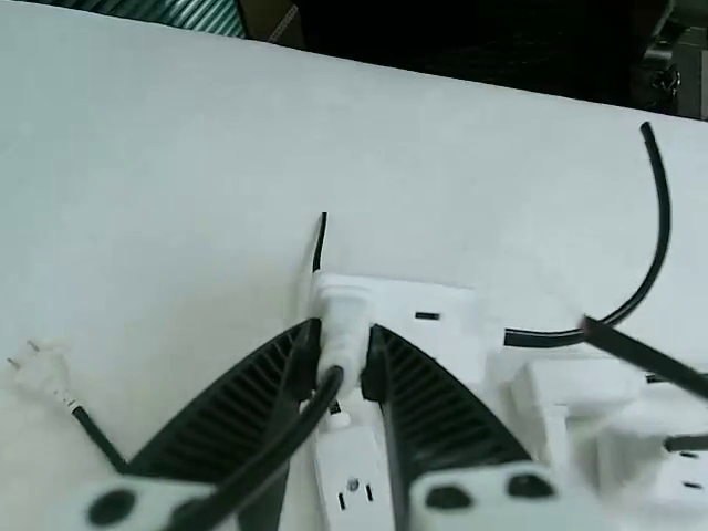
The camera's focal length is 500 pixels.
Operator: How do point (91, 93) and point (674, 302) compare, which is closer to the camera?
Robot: Point (674, 302).
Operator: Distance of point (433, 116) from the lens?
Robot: 362mm.
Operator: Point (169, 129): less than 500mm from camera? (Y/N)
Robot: Y.
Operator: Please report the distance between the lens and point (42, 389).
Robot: 280mm.
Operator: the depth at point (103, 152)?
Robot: 374mm.
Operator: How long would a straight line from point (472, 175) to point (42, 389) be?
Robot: 287mm.
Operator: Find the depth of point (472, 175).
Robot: 332mm.
